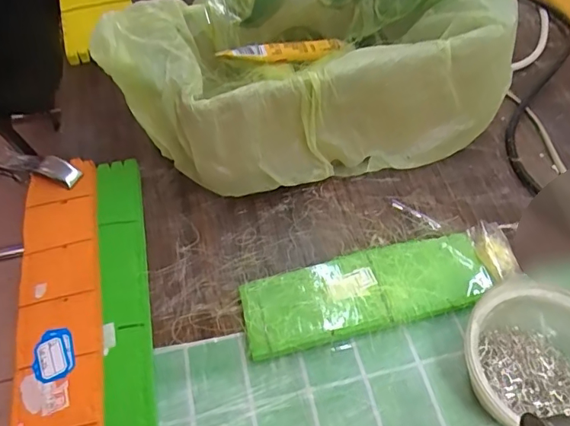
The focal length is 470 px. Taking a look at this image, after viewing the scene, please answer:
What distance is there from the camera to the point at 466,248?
0.355m

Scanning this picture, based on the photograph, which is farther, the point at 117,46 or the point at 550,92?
the point at 550,92

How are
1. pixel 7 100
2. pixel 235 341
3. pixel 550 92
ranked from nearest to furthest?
pixel 235 341, pixel 550 92, pixel 7 100

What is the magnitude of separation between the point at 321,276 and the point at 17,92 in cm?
84.1

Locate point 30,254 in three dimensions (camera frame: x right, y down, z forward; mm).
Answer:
(-183, 30, 341)

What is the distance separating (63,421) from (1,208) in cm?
132.9

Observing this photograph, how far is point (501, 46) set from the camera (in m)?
0.361

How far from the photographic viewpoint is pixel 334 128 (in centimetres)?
36.9

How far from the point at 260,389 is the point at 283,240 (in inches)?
4.53

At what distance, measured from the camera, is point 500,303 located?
0.971ft

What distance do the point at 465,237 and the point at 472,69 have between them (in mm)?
129

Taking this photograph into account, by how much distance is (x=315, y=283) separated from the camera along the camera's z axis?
0.336 metres

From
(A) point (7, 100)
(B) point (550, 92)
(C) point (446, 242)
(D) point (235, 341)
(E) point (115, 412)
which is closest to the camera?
(E) point (115, 412)

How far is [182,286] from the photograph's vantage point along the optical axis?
1.150 ft

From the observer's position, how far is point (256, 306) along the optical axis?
0.326m

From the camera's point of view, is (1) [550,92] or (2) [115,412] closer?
(2) [115,412]

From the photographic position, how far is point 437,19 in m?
0.378

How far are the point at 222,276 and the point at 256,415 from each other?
10.3 centimetres

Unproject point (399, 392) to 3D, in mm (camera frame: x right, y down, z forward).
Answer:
(74, 116, 306)

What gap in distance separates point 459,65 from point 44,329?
0.347 meters

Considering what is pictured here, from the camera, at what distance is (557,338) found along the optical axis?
31.7cm

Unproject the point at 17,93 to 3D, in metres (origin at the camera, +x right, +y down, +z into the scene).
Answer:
(-0.517, -0.232, 0.919)

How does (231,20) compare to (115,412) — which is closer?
(115,412)
